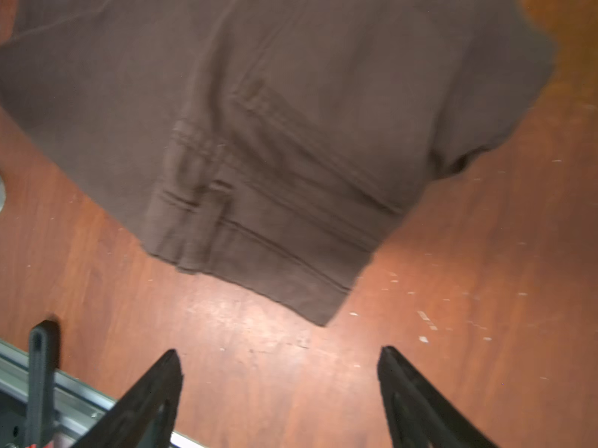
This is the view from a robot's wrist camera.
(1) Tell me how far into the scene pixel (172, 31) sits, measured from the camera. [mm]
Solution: About 228 millimetres.
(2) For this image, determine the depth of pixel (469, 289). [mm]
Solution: I'd estimate 206 millimetres.
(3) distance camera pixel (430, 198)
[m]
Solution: I'd say 0.209 metres.
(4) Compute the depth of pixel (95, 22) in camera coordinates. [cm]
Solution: Estimated at 23.8 centimetres.
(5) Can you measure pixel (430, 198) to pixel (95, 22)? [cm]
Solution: Straight line: 35.3 centimetres.
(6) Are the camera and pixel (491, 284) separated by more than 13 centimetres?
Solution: Yes.
